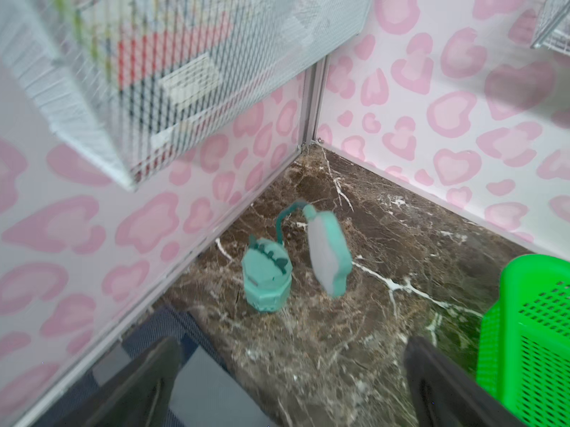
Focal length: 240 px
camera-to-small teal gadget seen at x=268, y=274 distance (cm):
25.9
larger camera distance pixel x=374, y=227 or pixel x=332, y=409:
pixel x=374, y=227
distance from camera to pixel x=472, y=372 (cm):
28.7
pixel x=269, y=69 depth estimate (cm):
20.6
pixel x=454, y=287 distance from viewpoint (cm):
35.2
